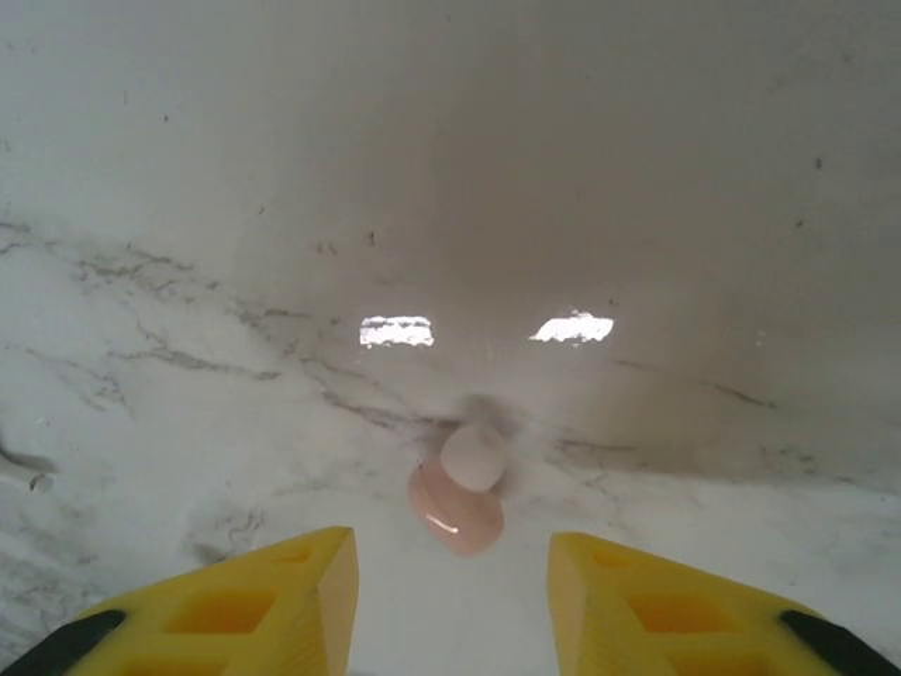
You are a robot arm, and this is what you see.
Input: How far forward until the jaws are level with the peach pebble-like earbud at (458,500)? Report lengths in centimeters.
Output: 1.0
